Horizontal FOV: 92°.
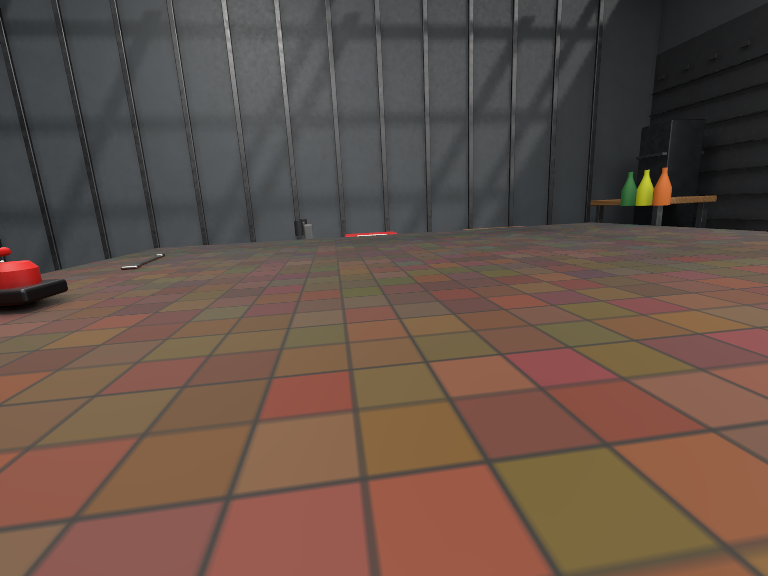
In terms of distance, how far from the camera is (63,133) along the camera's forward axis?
404.4 centimetres

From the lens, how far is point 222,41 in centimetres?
407.0

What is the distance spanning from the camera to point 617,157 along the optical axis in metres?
4.964

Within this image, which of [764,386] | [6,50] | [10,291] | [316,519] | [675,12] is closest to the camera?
[316,519]

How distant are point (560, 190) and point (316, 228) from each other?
325.1 centimetres

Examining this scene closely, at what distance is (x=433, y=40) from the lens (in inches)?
171.63

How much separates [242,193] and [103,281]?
3693 millimetres

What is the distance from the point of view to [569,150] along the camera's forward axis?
4855 mm

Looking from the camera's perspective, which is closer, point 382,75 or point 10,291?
point 10,291

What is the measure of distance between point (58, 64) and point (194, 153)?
1543mm

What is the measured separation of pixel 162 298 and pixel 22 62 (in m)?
5.106

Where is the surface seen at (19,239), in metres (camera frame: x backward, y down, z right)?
(-4.195, -0.547, -4.110)

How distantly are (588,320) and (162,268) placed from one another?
1231 millimetres

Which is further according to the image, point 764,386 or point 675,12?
point 675,12

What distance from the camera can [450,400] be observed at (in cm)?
31.5

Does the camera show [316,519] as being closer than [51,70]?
Yes

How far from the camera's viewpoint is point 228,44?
159.43 inches

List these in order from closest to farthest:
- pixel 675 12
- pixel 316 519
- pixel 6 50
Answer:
pixel 316 519, pixel 6 50, pixel 675 12

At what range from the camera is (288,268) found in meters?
1.082

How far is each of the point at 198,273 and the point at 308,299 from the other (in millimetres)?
549

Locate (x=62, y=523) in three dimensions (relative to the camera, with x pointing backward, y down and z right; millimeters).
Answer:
(-206, 131, -178)

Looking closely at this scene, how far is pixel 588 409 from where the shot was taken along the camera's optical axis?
0.291m

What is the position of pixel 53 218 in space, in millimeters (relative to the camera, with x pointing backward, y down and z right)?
(-4199, -784, -3729)
